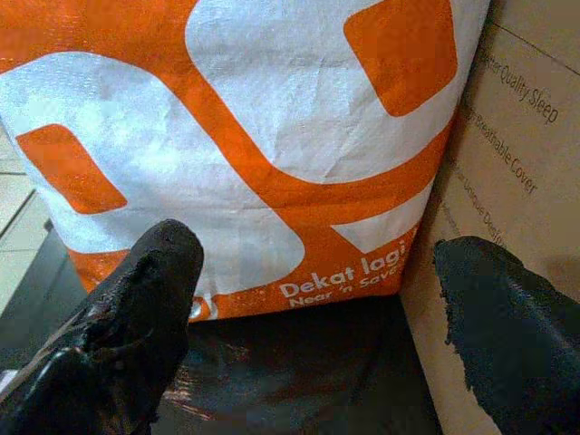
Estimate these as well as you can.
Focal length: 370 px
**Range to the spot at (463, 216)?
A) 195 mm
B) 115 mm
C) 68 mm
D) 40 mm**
A)

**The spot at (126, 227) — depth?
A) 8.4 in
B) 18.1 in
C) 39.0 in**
A)

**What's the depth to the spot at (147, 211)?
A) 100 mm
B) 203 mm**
B)

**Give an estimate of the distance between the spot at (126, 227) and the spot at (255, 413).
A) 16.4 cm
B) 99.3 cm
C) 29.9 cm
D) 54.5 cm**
A)

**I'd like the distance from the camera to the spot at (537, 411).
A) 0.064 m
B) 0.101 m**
A)

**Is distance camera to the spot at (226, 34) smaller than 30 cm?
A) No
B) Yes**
B)

